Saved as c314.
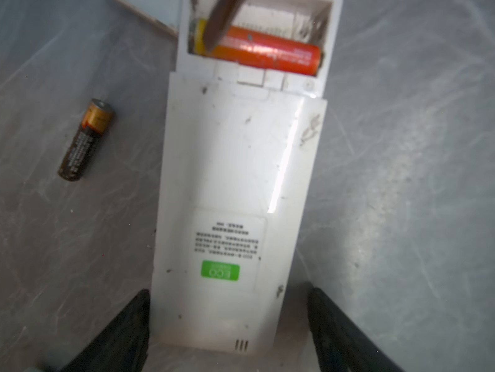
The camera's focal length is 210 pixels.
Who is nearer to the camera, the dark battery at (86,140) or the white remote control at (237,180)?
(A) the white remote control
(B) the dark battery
(A)
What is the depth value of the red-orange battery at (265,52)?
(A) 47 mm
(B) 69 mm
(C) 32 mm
(B)
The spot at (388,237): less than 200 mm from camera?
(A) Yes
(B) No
(A)
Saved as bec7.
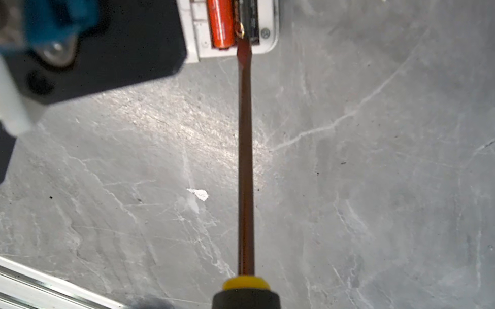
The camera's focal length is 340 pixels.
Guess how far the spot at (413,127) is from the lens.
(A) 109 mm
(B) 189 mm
(B)
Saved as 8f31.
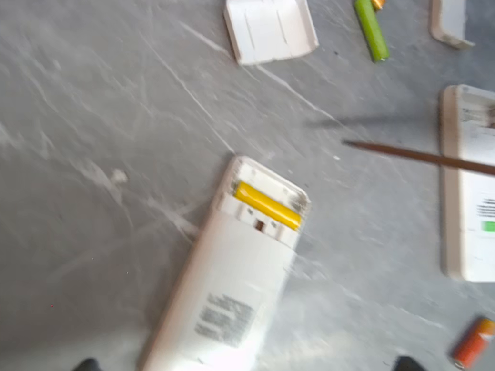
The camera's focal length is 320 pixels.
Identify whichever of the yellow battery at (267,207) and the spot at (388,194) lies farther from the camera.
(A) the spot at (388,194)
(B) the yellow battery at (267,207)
(A)
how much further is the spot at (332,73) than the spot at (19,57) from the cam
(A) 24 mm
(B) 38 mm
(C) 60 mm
(C)
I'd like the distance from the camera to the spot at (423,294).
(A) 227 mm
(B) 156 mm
(A)
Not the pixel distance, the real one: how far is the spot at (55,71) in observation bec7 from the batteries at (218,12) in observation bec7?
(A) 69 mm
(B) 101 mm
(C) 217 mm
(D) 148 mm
(B)
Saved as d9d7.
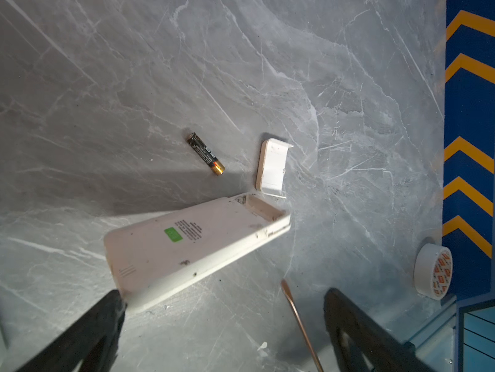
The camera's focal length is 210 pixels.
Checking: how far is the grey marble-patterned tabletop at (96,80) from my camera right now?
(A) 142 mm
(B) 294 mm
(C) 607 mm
(A)
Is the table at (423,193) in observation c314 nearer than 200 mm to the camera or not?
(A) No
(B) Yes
(B)
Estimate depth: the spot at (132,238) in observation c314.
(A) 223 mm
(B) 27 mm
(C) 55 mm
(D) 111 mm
(D)
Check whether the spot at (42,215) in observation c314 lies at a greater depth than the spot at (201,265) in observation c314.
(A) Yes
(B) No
(A)
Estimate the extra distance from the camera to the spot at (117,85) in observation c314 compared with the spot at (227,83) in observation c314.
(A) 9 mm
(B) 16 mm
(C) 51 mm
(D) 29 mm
(D)
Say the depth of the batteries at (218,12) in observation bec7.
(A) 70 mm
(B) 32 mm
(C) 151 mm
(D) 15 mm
(C)
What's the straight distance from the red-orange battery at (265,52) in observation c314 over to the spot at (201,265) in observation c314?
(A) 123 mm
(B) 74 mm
(B)
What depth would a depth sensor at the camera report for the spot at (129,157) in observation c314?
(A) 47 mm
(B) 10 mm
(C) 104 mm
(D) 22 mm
(C)
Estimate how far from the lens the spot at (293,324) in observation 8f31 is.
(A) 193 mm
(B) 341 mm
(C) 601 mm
(A)
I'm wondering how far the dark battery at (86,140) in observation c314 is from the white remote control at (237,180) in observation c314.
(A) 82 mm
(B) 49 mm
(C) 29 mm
(A)
